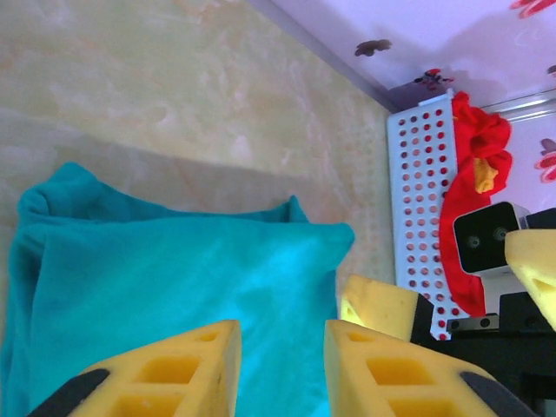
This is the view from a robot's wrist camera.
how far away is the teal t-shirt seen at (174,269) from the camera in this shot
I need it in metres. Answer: About 0.134 m
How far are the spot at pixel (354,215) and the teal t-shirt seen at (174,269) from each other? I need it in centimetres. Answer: About 25.7 cm
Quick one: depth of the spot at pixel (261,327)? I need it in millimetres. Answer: About 182 mm
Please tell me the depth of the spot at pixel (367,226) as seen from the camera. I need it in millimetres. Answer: About 384 mm
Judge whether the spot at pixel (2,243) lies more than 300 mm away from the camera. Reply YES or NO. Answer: NO
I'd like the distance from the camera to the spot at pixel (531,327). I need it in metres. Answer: About 0.175 m
